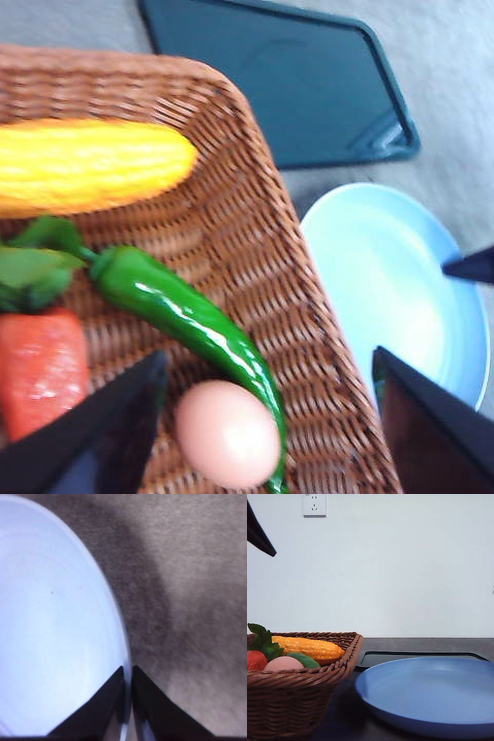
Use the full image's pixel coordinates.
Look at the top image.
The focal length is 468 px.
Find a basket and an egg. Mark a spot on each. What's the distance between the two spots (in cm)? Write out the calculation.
Basket: pixel (272, 259), depth ~ 27.8 cm
Egg: pixel (229, 432), depth ~ 22.4 cm
Offset across the image ~ 8.3 cm
Depth offset = 27.8 - 22.4 = 5.4 cm
Total distance = sqrt(offset across the image**2 + depth offset**2) = sqrt(8.3**2 + 5.4**2) = 9.9 cm
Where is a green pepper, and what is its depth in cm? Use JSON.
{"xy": [192, 321], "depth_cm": 24.3}
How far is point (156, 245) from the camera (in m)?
0.282
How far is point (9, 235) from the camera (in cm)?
23.1
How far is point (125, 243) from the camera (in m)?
0.272
